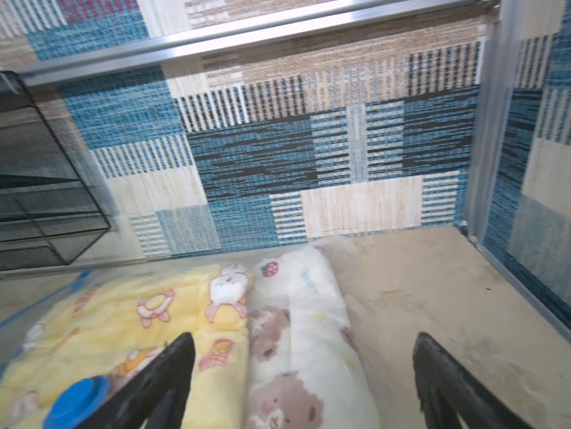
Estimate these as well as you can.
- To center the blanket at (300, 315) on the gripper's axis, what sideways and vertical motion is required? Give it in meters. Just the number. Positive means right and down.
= -0.008, 0.174
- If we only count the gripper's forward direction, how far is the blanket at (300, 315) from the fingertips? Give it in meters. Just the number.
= 0.171
